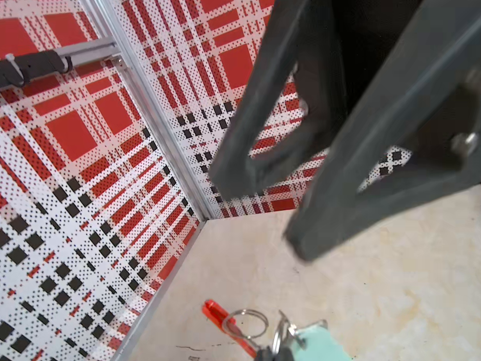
Wider than 5 in? I mean the red segment seen at [68, 129].
=> No
What is the distance between the camera and the red segment seen at [68, 129], in inches? Digits only.
=> 19.4
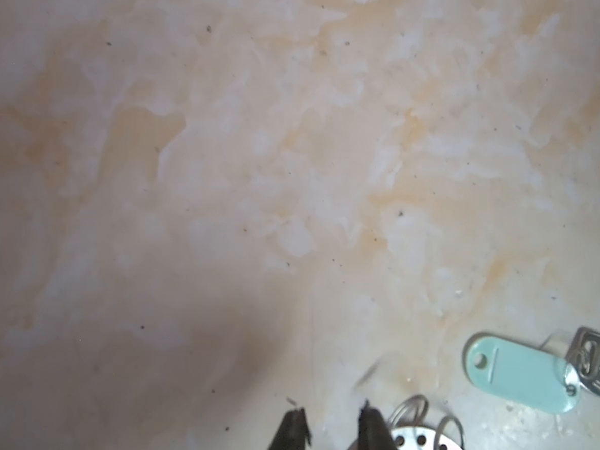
What is the distance between the camera and the pale teal tag seen at [512, 370], in inches? Digits only.
=> 5.8
